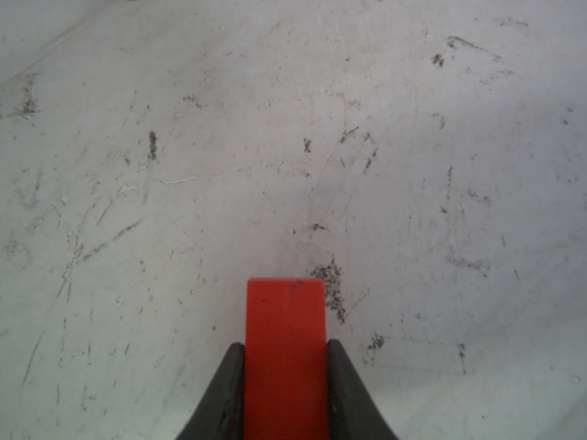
What distance separates point (x=354, y=182) from the camera in millimeters?
Answer: 135
68 millimetres: is point (x=329, y=278) farther than that from the camera?
Answer: yep
the depth at point (x=205, y=24) in millimeters?
Answer: 144
what is distance of point (x=180, y=385) to the camera
Answer in millimeters.
Answer: 114
